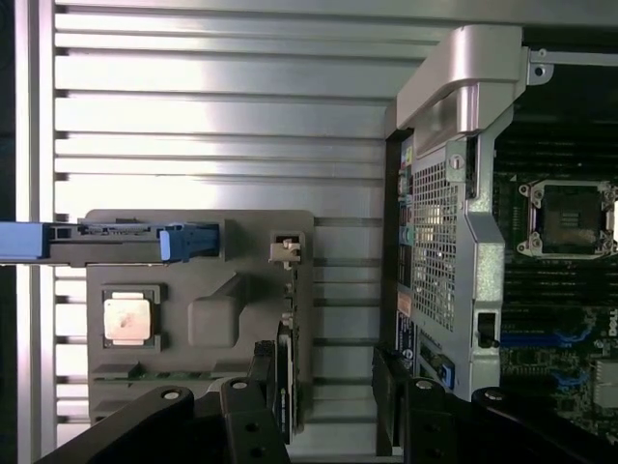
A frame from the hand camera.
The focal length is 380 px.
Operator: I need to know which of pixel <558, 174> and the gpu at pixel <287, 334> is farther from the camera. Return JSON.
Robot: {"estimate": "pixel <558, 174>"}
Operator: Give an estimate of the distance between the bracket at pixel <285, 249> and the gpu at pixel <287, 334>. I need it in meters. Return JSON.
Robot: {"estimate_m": 0.085}
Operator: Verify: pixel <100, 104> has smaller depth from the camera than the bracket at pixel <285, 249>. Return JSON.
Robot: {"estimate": false}
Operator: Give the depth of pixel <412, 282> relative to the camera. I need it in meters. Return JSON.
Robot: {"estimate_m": 0.319}
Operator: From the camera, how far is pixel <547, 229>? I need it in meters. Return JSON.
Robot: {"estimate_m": 0.360}
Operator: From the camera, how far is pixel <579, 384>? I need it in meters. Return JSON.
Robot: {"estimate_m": 0.367}
